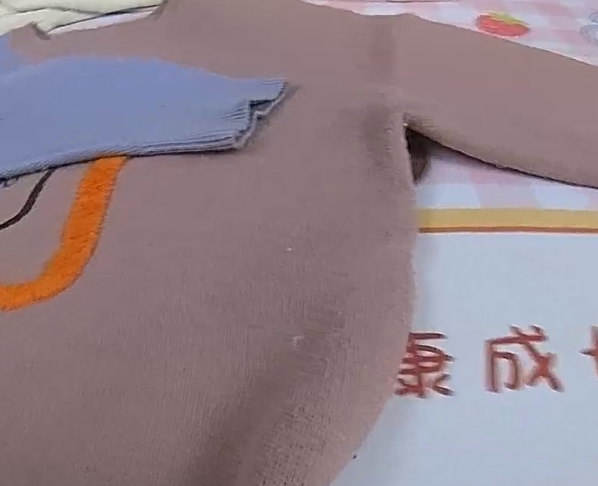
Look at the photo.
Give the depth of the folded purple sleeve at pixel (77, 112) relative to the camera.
296 millimetres or so.

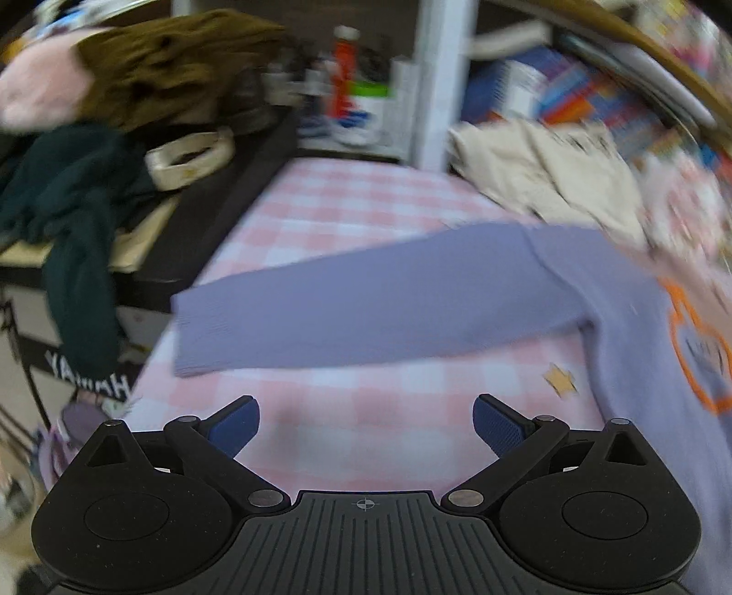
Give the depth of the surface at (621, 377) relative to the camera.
197 millimetres or so.

